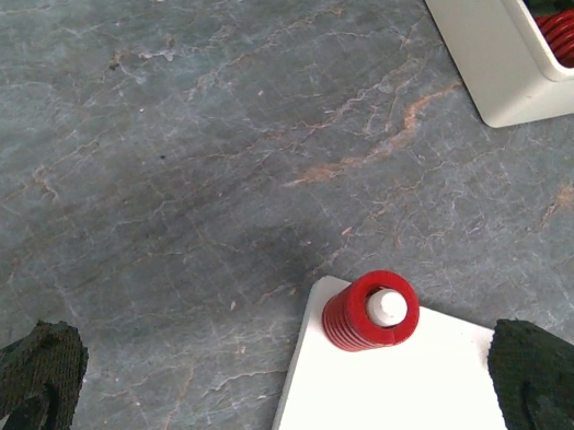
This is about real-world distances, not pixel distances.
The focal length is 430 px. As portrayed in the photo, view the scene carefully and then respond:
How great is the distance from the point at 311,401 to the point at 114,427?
0.310 ft

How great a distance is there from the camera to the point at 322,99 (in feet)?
0.94

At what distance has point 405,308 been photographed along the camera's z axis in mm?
166

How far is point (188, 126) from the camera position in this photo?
0.868 ft

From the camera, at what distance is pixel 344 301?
0.18 metres

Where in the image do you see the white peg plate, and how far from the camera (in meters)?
(414, 418), 0.207 meters

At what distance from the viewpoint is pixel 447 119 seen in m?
0.29

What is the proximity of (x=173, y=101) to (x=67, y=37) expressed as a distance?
0.275ft

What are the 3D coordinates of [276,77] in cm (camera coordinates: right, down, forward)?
(-0.7, -9.2, 28.6)

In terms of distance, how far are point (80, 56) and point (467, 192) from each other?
26.3cm

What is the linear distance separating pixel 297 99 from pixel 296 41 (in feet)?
0.16

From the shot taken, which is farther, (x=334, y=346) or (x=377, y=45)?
(x=377, y=45)

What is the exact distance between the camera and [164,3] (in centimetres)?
29.6

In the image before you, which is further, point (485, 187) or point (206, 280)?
point (485, 187)

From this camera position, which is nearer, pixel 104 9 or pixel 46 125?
pixel 46 125

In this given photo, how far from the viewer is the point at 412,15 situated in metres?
0.32

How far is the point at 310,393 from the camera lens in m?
0.20

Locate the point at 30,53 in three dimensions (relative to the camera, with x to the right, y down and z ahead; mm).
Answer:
(-163, -103, 268)
